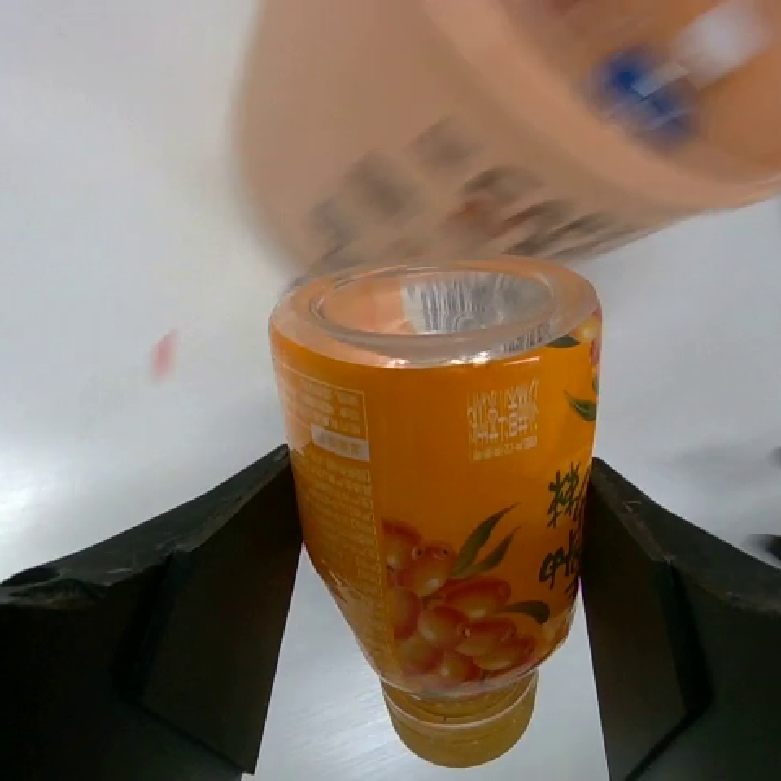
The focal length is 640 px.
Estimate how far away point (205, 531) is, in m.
0.094
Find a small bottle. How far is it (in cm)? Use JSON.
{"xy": [438, 386], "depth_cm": 9.4}
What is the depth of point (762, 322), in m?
0.618
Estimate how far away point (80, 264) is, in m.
0.322
